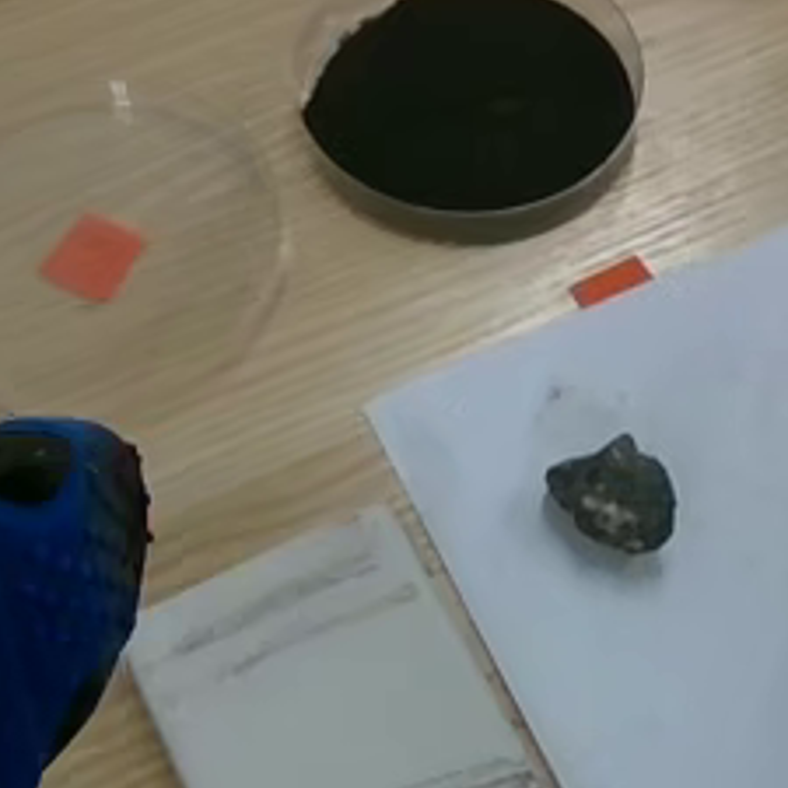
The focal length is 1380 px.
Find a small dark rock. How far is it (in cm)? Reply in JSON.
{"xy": [618, 492], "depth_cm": 29.5}
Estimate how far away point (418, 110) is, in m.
0.354
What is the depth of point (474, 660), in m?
0.282
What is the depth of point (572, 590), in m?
0.302
